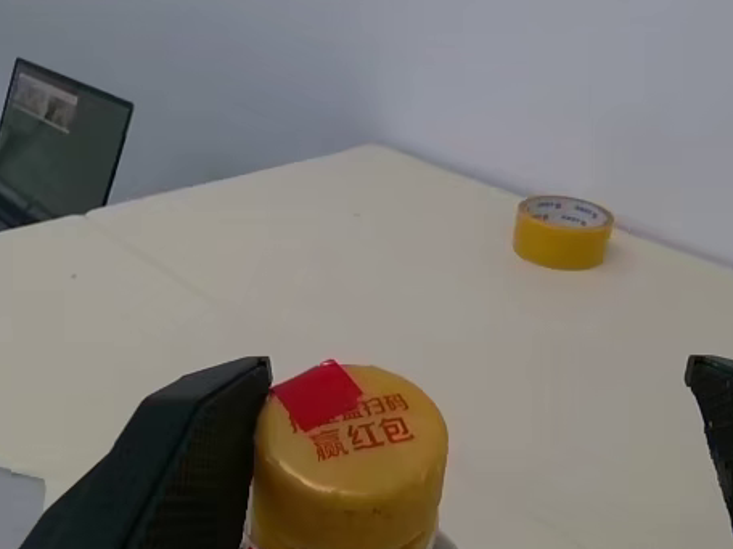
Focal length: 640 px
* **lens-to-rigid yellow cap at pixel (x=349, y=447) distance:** 8.9cm
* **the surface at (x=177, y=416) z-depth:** 7.4cm
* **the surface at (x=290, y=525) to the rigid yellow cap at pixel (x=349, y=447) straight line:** 1.3cm
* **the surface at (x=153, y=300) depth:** 51.2cm
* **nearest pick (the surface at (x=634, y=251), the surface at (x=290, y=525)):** the surface at (x=290, y=525)
